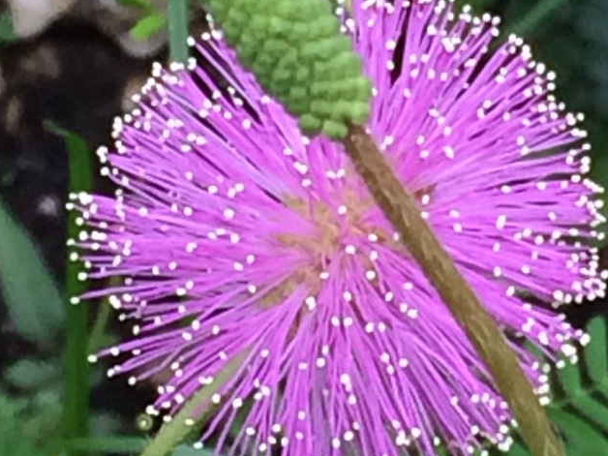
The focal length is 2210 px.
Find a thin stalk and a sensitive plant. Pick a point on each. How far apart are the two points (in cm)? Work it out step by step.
Thin stalk: at (76, 318), depth ≈ 11.4 cm
Sensitive plant: at (339, 259), depth ≈ 9.7 cm
Offset in the image plane ≈ 1.4 cm
Depth offset = 11.4 - 9.7 = 1.7 cm
Total distance = sqrt(offset in the image plane^2 + depth offset^2) = sqrt(1.4^2 + 1.7^2) = 2.2 cm
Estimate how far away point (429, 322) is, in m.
0.096
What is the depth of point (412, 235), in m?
0.073
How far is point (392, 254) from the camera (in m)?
0.097
